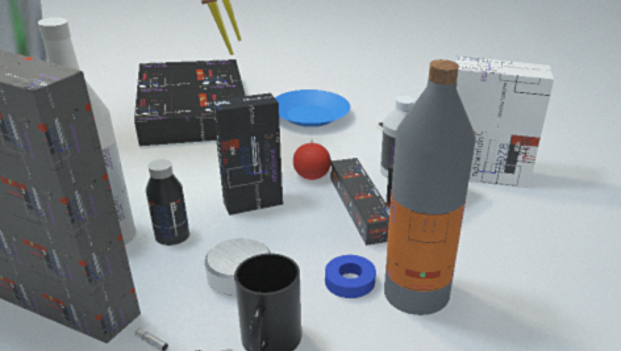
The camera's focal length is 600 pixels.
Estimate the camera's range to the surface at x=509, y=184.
about 100 cm
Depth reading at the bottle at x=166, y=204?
about 84 cm
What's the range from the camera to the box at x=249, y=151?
about 89 cm
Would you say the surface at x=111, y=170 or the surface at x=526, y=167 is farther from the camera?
the surface at x=526, y=167
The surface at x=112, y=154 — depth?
about 81 cm
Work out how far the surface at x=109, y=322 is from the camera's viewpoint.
about 71 cm
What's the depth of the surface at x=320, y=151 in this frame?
about 99 cm
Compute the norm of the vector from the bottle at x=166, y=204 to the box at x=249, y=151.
about 14 cm
